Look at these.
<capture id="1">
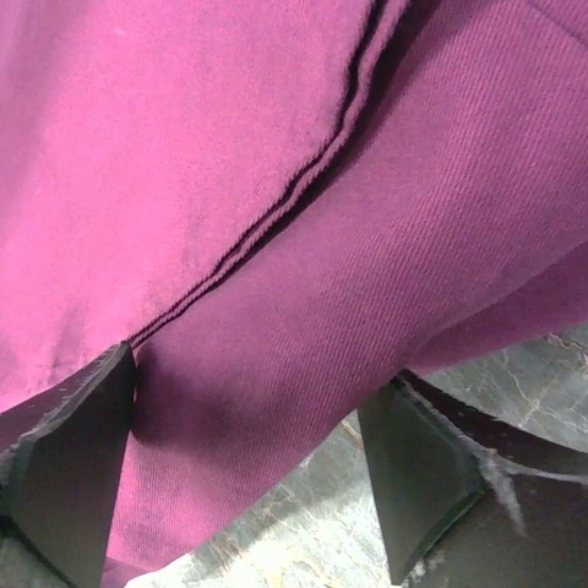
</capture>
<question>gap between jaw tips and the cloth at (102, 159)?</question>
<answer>81mm</answer>
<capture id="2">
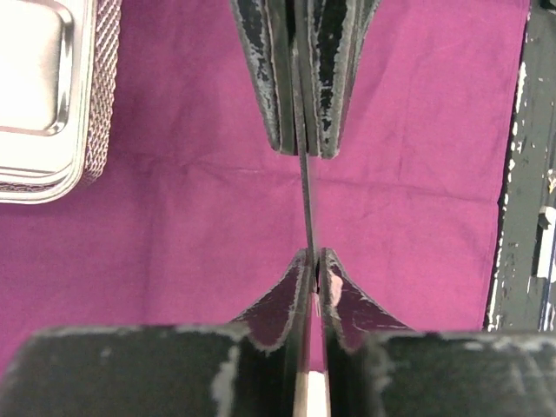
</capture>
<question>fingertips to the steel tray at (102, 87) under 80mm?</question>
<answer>no</answer>
